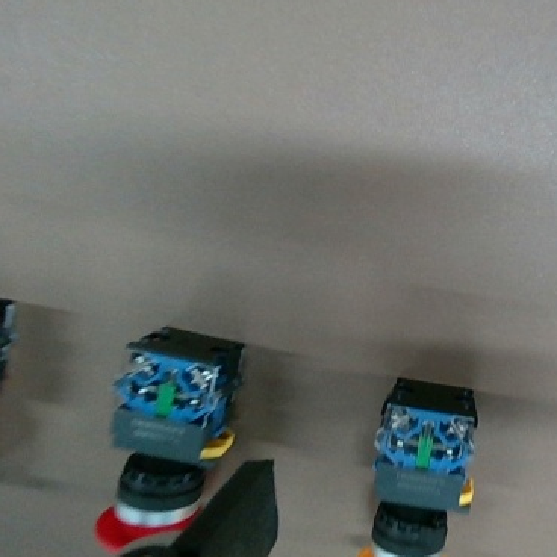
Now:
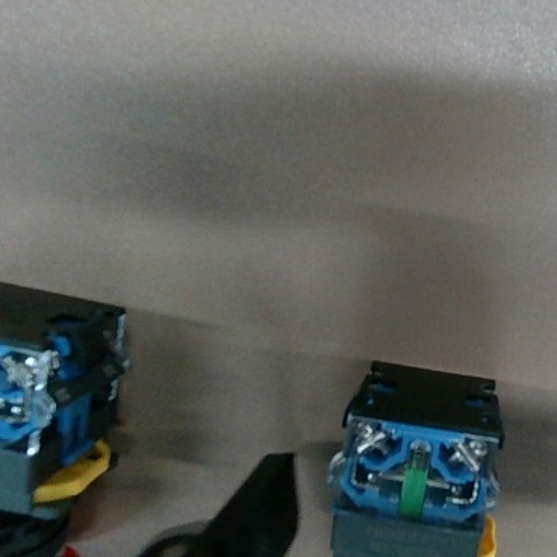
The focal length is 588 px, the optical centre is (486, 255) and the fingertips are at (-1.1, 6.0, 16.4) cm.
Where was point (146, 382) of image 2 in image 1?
[253, 391]
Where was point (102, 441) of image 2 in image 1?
[228, 427]
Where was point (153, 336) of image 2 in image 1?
[260, 362]
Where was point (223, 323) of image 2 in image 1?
[305, 353]
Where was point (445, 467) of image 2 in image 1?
[443, 436]
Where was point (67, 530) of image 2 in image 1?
[204, 484]
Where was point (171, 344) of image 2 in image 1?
[271, 367]
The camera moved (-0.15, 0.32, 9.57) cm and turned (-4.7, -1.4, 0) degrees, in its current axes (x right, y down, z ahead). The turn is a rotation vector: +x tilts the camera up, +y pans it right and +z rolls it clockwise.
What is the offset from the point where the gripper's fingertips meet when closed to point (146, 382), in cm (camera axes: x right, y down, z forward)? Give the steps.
Match in image 1: (253, 391)
Lens distortion: small
Corrected for the turn = (253, 391) rotated by (4.7, 1.4, 0) degrees = (273, 340)
Shift in x = 273 - 146 = 127 px
Pixels from centre = 273 - 486 = -213 px
Depth = (focal length * move right - pixels from centre * move ahead) / shift = (588 * (-0.15) - (-213) * 9.57) / 127 = (-88.2 - (-2038.41)) / 127 = 1950.21 / 127 = 15.4 cm
Right of the camera = (x - centre x) * depth / focal length = (146 - 486) * 15.4 / 588 = -8.9 cm
Down from the camera = (y - centre y) * depth / focal length = (382 - 255) * 15.4 / 588 = 3.3 cm
Offset = (right, down, depth) - fingertips = (-8.9, 3.3, 15.4) - (-1.1, 6.0, 16.4) = (-7.8, -2.7, -1.0) cm
Would the fingertips close on that exact spot? no
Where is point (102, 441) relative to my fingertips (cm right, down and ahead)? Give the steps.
Match in image 1: (228, 427)
Lens distortion: small
Corrected for the turn = (228, 427) rotated by (4.7, 1.4, 0) degrees = (250, 374)
Shift in x = 250 - 102 = 148 px
Pixels from centre = 250 - 486 = -236 px
Depth = (focal length * move right - pixels from centre * move ahead) / shift = (588 * (-0.15) - (-236) * 9.57) / 148 = (-88.2 - (-2258.52)) / 148 = 2170.32 / 148 = 14.7 cm
Right of the camera = (x - centre x) * depth / focal length = (102 - 486) * 14.7 / 588 = -9.6 cm
Down from the camera = (y - centre y) * depth / focal length = (441 - 255) * 14.7 / 588 = 4.6 cm
Offset = (right, down, depth) - fingertips = (-9.6, 4.6, 14.7) - (-1.1, 6.0, 16.4) = (-8.5, -1.4, -1.7) cm
Would the fingertips close on that exact spot? no
